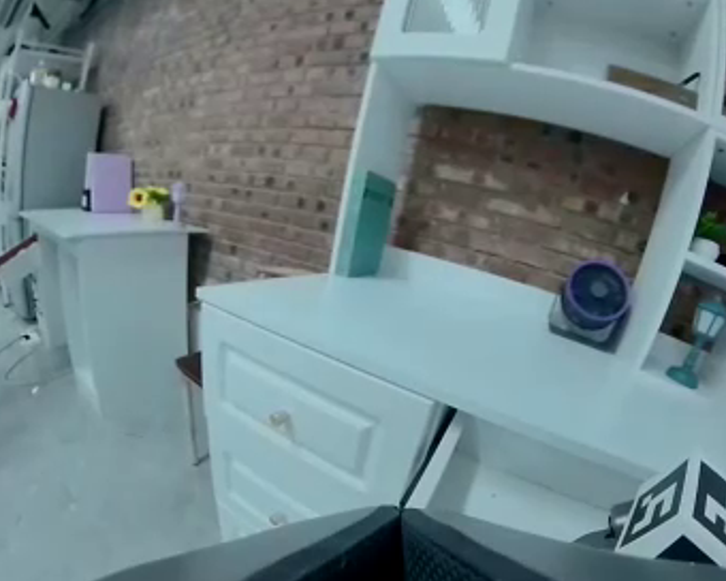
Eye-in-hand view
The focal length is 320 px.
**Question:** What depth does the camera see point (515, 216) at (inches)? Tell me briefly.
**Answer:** Point (515, 216) sits about 33.4 inches away.

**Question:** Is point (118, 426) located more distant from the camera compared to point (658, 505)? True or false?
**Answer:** true

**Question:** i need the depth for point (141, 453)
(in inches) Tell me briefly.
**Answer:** It's 39.7 inches away.

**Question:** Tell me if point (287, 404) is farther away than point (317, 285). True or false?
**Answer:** false

